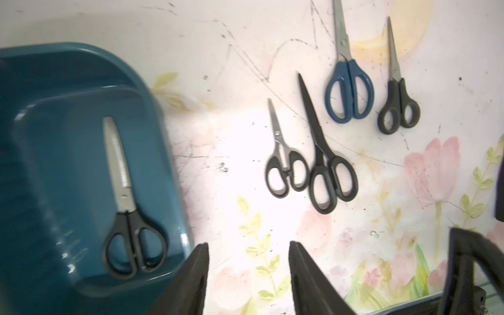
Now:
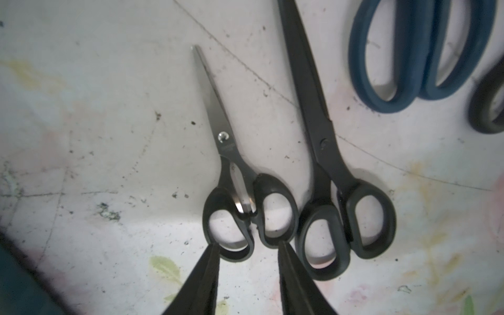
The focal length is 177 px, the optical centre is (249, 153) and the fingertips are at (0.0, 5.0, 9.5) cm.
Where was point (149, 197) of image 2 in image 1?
[242, 160]
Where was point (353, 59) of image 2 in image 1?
[326, 103]
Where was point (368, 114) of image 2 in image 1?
[336, 125]
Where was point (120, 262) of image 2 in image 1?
[222, 198]
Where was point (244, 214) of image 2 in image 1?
[284, 171]
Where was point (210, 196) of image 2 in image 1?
[270, 160]
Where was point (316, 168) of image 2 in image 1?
[316, 148]
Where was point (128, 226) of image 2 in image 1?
[230, 176]
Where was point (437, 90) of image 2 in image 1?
[360, 115]
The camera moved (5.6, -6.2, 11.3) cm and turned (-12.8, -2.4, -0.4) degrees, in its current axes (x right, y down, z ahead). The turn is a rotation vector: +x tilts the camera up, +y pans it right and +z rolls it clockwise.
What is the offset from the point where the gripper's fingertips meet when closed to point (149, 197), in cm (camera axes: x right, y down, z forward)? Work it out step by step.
Match in image 1: (242, 160)
Lens distortion: small
Without the rotation = (242, 160) rotated by (12.8, 2.4, 0.4) degrees = (249, 120)
Parallax in x = 249 - 149 = 100 px
Pixels from centre = 249 - 249 = 0 px
Depth = (focal length · move right - pixels from centre · move ahead) / parallax = (177 · 5.6 - 0 · 11.3) / 100 = (991.2 - 0) / 100 = 991.2 / 100 = 9.9 cm
Right of the camera ≈ -5.6 cm
Down from the camera ≈ 2.3 cm
From the fingertips = (right, down, depth) - fingertips = (-5.6, 2.3, 9.9) - (0.0, 5.0, 9.5) = (-5.6, -2.7, 0.4) cm
Would closing now pinch that exact spot? no
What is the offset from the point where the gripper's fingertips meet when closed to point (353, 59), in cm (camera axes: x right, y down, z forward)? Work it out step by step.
Match in image 1: (326, 103)
Lens distortion: small
Without the rotation = (326, 103) rotated by (12.8, 2.4, 0.4) degrees = (344, 56)
Parallax in x = 344 - 353 = -9 px, too small to triangulate
Depth by eye ≈ 8.2 cm
Right of the camera ≈ 4.9 cm
Down from the camera ≈ -4.1 cm
From the fingertips = (right, down, depth) - fingertips = (4.9, -4.1, 8.2) - (0.0, 5.0, 9.5) = (4.9, -9.1, -1.3) cm
Would closing now pinch that exact spot? no
